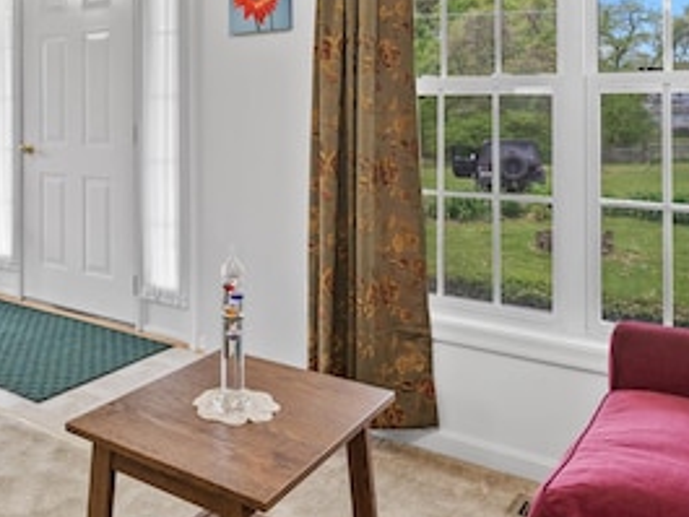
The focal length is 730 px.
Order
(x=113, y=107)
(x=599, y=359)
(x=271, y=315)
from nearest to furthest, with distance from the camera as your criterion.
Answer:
(x=599, y=359) < (x=271, y=315) < (x=113, y=107)

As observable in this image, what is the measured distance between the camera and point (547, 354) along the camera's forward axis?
268 centimetres

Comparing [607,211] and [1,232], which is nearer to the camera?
[607,211]

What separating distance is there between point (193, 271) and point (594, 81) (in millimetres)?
1984

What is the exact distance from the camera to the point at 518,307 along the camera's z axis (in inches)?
112

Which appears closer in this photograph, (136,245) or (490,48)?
(490,48)

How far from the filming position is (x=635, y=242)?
268cm

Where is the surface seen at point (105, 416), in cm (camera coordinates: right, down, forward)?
(-51, 34, 152)

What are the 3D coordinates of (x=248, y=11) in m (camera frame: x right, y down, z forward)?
(-0.40, -1.03, 2.95)

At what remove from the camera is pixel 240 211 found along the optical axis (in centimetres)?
311

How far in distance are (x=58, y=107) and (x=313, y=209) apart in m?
2.09

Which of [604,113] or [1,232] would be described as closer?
[604,113]

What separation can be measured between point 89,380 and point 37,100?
190cm

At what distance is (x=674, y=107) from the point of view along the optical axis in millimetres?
2600

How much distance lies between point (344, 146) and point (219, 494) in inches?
65.8

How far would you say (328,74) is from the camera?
2.70 metres

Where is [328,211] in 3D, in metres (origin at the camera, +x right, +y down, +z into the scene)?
(-0.07, -0.18, 2.77)

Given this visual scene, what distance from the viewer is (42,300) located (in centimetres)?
429

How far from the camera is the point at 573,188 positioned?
2679mm

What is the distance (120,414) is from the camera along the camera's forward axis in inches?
61.0

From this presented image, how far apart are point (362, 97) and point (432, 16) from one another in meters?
0.47

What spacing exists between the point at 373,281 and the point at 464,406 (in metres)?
0.53

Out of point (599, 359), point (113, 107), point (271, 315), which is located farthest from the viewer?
point (113, 107)
